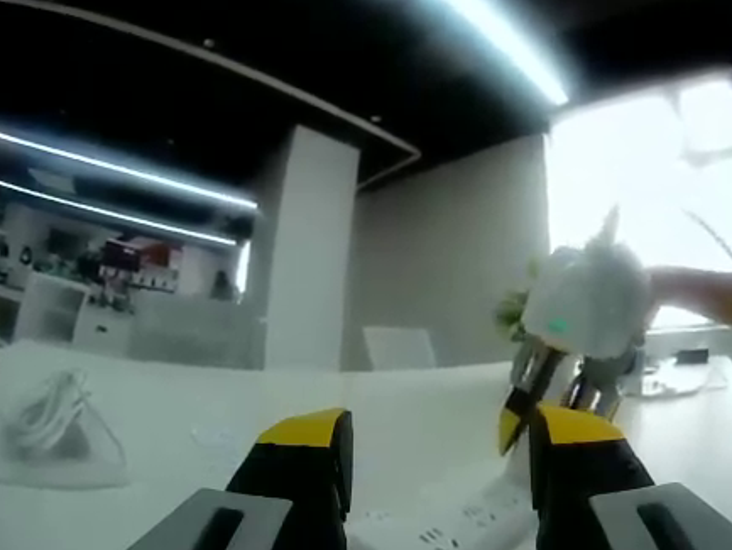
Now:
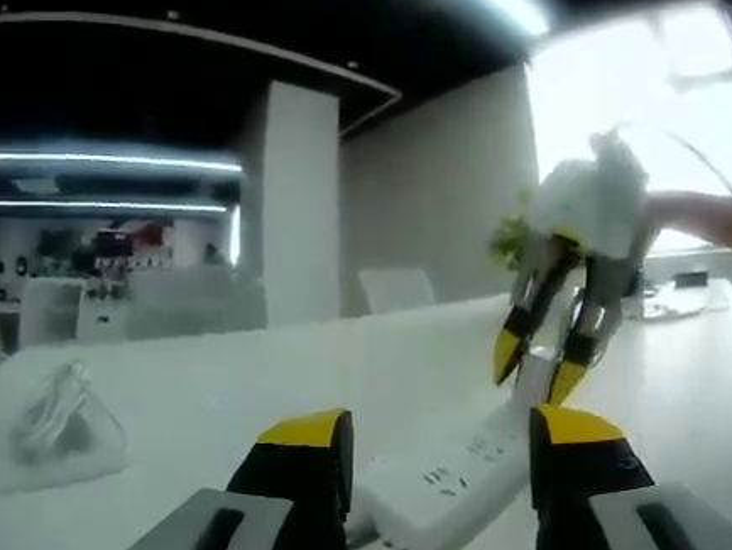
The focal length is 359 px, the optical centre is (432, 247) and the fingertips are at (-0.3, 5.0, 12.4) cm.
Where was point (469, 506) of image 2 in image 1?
out of view
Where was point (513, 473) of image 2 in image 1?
[505, 535]
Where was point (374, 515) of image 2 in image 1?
out of view
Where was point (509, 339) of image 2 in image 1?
[510, 417]
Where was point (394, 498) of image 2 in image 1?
out of view
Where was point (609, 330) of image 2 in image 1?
[606, 409]
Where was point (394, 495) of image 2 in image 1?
[389, 548]
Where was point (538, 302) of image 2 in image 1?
[538, 381]
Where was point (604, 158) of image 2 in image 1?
[597, 253]
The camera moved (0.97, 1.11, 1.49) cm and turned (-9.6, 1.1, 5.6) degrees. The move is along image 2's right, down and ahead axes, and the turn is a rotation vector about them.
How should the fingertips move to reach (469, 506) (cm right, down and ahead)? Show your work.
Same point in image 1: out of view, so can't triangulate
Depth: about 16.2 cm
Right of the camera: about 2.1 cm
Down from the camera: about 14.5 cm
From the fingertips = (right, down, depth) - fingertips = (2.1, 14.5, 16.2) - (-0.3, 5.0, 12.4) = (2.4, 9.5, 3.8) cm
Would the fingertips close on that exact spot? no
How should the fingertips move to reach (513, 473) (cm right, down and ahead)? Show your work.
Same point in image 1: (505, 535)
Lens distortion: too large to triangulate
Depth: about 19.9 cm
Right of the camera: about 5.3 cm
Down from the camera: about 14.9 cm
From the fingertips = (right, down, depth) - fingertips = (5.3, 14.9, 19.9) - (-0.3, 5.0, 12.4) = (5.6, 9.9, 7.5) cm
Would the fingertips close on that exact spot? no
